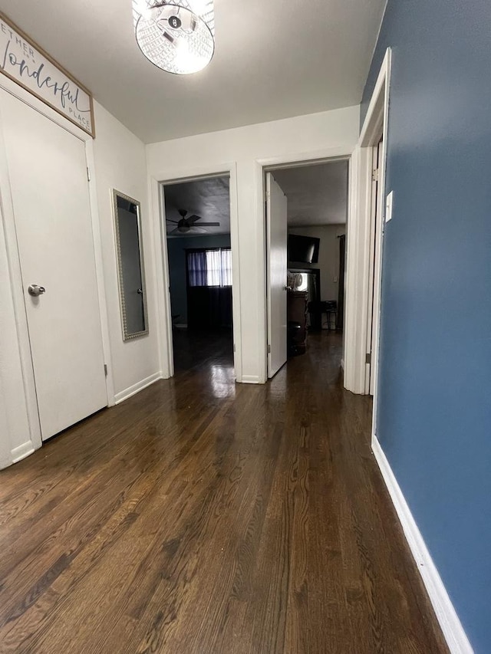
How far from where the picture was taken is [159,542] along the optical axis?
3.37 ft

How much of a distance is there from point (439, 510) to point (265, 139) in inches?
108

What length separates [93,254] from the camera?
2113 mm

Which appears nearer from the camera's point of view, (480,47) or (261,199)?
(480,47)

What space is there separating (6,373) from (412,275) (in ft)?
6.66

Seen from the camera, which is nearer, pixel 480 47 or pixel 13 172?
pixel 480 47

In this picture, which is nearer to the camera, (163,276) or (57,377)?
(57,377)

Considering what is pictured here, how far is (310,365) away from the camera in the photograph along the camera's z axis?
3.32m

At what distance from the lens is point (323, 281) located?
20.9ft

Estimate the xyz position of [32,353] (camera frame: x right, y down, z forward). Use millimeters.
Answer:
(-1266, 160, 1656)

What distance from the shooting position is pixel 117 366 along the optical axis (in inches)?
93.4

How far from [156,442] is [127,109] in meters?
2.51

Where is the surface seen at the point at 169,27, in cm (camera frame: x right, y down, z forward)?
(-35, -137, 128)

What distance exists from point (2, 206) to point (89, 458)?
145 cm

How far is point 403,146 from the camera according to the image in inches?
44.3

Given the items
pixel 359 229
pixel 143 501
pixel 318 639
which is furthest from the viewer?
pixel 359 229

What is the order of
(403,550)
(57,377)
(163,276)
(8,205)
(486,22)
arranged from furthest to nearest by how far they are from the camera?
1. (163,276)
2. (57,377)
3. (8,205)
4. (403,550)
5. (486,22)

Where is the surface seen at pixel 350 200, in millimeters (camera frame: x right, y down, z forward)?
(872, -1046, 2301)

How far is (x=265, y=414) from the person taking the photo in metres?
2.06

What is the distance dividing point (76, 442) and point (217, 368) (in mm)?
1744

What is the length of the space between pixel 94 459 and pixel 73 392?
59cm

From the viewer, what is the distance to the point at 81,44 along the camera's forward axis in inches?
63.8

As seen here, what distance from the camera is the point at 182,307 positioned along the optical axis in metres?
6.83
